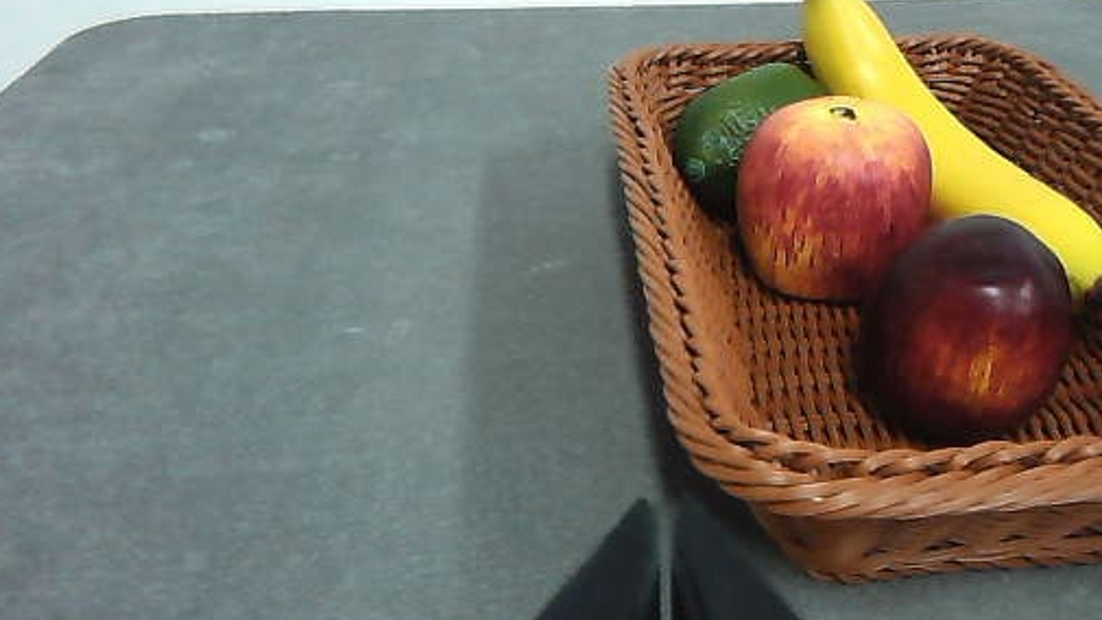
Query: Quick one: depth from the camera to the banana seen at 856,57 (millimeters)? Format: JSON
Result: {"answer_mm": 413}
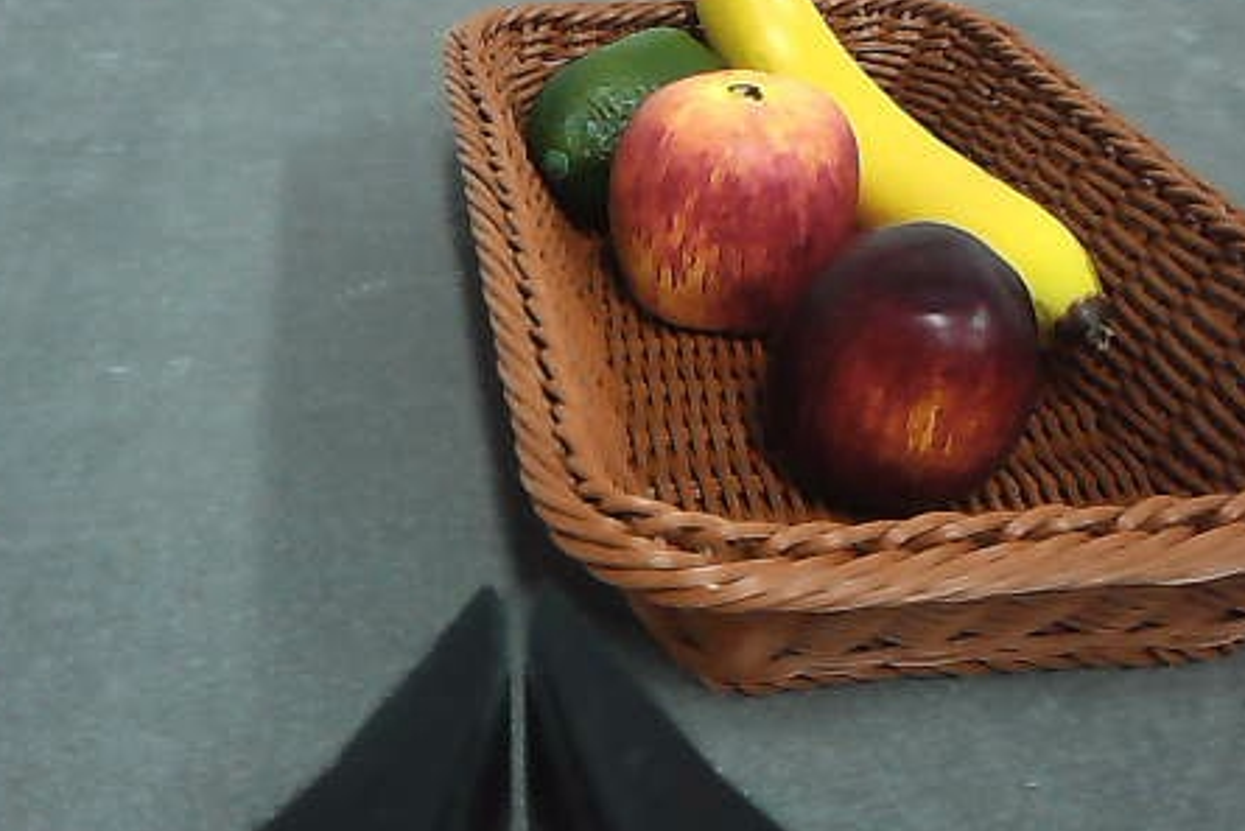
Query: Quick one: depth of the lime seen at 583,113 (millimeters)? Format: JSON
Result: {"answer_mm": 399}
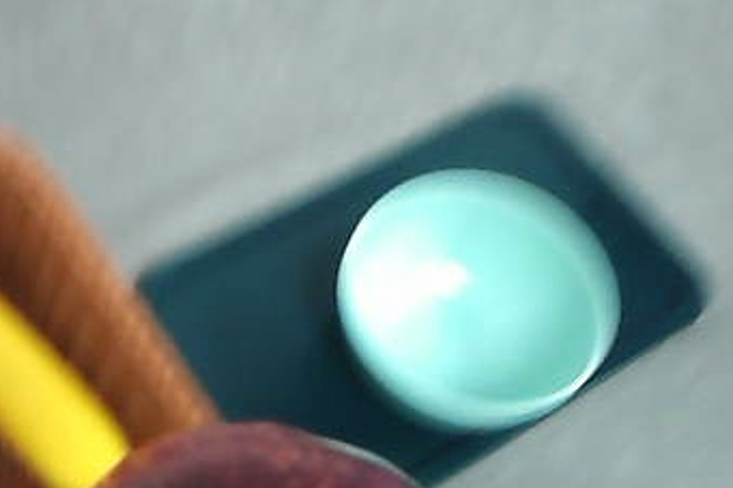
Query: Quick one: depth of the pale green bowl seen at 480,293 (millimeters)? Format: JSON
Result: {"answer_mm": 491}
